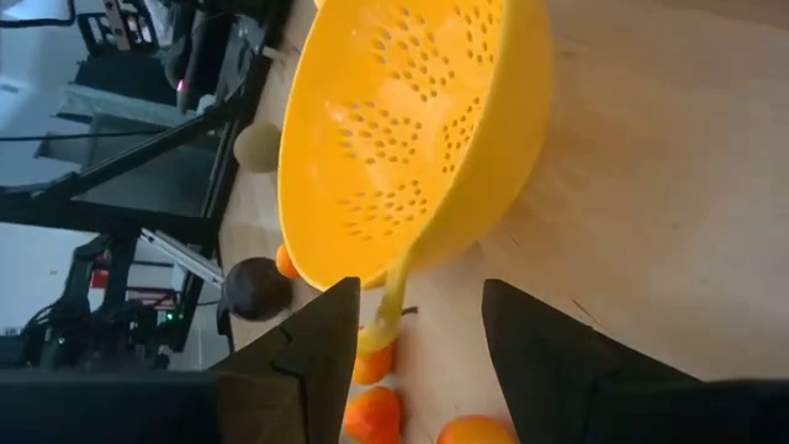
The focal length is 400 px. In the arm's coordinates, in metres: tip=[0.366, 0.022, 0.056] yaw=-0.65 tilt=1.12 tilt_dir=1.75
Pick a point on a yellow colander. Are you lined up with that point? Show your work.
Yellow colander: at (421, 102)
Going straight down, the gripper lands at: (430, 293)
Gap right in the picture ≈ -0.061 m
Gap up in the picture ≈ 0.111 m
Picture right, in the arm's axes = (cos(yaw), sin(yaw)) = (cos(-0.65), sin(-0.65)) = (0.796, -0.605)
Picture up, in the arm's axes = (-sin(yaw), cos(yaw)) = (0.605, 0.796)
Move = gap right × picture right + gap up × picture up = -0.061 × (0.796, -0.605) + 0.111 × (0.605, 0.796) = (0.019, 0.125) m
Target = tip + move = (0.366, 0.022) + (0.019, 0.125) = (0.385, 0.147) m
Length of the move = √(0.019² + 0.125²) = 0.126 m
Lined up (within 0.02 m)? 0.126 ≥ 0.02, so no
